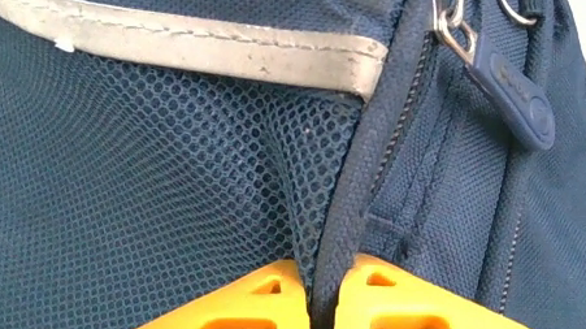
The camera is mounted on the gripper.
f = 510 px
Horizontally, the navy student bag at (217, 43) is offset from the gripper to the left.
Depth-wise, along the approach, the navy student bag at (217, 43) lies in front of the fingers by 0.6 inches.
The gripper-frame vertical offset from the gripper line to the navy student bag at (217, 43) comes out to 1.6 inches up.
